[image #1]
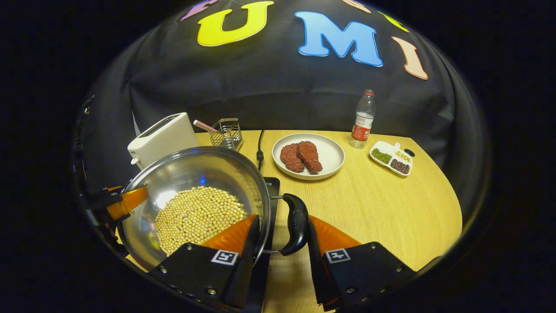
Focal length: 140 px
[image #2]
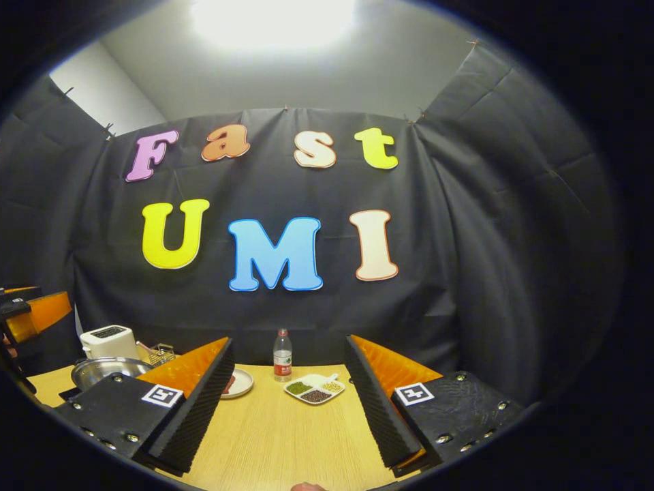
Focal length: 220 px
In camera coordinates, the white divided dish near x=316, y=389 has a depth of 53.0 cm.
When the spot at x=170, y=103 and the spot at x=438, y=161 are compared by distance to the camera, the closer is the spot at x=438, y=161.
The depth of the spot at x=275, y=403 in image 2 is 45.6 cm.
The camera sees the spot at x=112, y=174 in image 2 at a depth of 63.9 cm.
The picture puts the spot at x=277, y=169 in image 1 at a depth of 37.0 cm.
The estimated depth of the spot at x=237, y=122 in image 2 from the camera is 87.1 cm.
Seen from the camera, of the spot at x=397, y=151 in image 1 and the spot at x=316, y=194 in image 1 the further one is the spot at x=397, y=151 in image 1.
